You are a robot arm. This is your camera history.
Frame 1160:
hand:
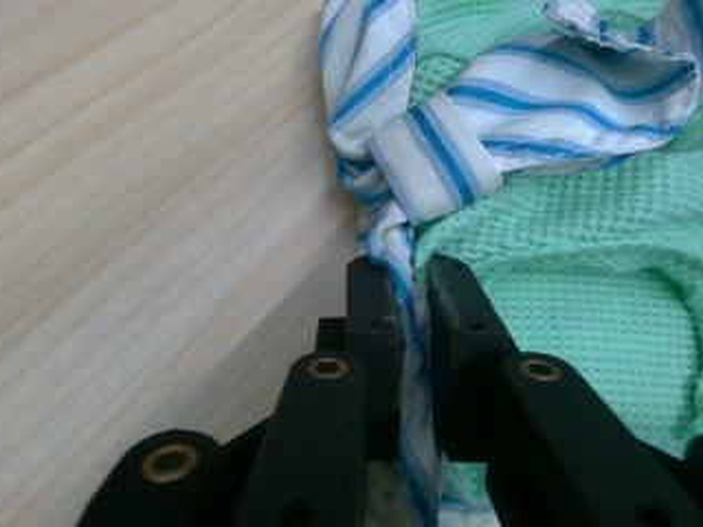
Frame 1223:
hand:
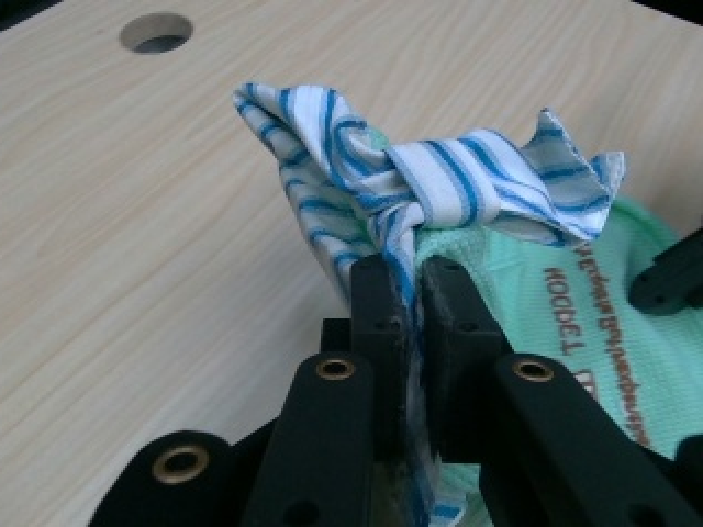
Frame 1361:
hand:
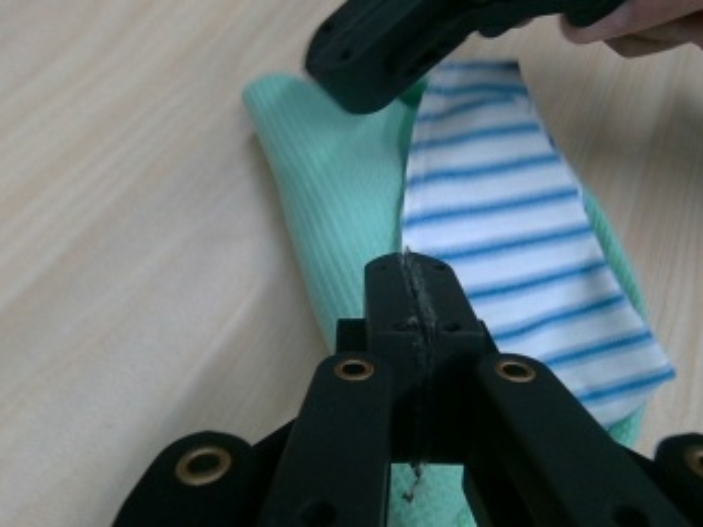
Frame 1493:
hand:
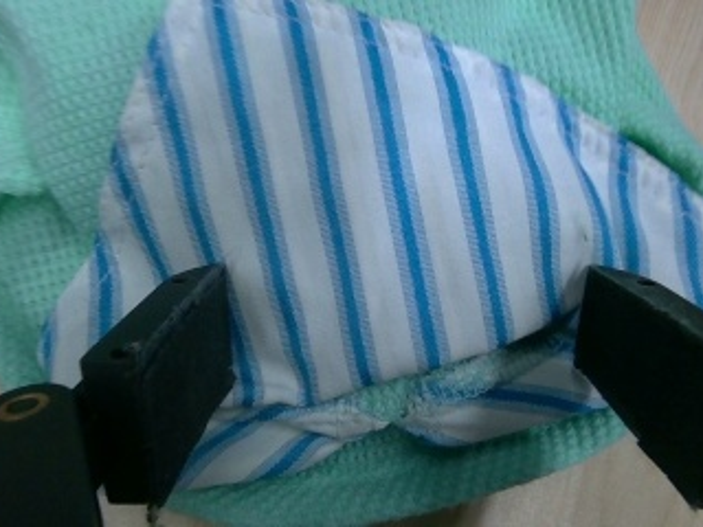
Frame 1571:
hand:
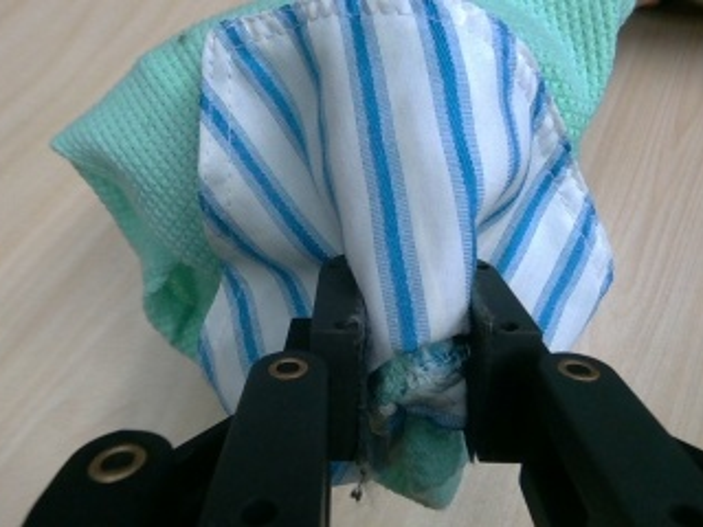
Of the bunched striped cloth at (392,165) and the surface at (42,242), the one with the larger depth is the surface at (42,242).
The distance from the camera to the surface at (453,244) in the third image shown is 18.4 cm.
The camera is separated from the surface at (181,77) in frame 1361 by 20.5 cm.
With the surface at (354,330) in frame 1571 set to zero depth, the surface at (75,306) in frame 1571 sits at 11.9 cm.
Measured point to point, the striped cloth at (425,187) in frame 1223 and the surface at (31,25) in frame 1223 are 36.8 cm apart.
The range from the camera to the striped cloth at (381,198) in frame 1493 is 9.2 cm.
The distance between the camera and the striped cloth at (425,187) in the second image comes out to 10.0 cm.
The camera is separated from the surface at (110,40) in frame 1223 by 32.7 cm.
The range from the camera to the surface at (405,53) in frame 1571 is 8.4 cm.
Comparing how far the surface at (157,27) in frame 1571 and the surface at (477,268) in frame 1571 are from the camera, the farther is the surface at (157,27) in frame 1571.
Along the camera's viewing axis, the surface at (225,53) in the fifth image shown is 9.4 cm out.
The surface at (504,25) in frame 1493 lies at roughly 10.7 cm from the camera.
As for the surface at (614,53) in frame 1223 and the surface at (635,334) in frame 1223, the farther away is the surface at (614,53) in frame 1223.
